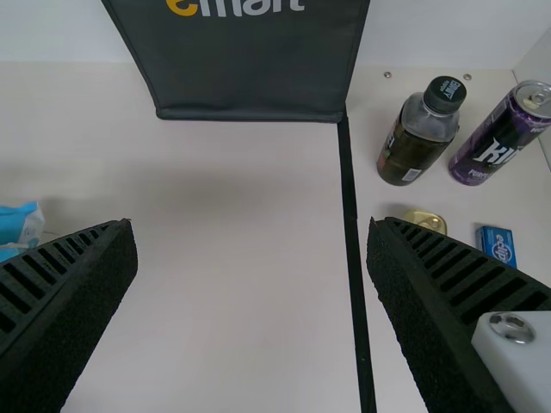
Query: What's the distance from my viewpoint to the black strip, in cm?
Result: About 52.2 centimeters.
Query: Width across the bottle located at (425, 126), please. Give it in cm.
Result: About 6.7 centimeters.
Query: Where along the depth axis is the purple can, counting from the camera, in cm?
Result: About 36.6 centimeters.
